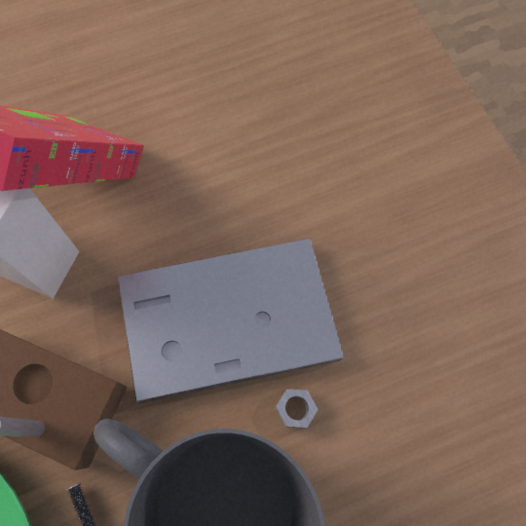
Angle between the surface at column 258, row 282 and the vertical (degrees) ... 90
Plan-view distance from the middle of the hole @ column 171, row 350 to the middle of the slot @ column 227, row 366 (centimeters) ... 3
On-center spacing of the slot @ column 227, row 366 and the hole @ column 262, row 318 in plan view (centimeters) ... 3
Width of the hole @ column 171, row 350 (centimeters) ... 1
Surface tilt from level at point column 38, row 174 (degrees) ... 90
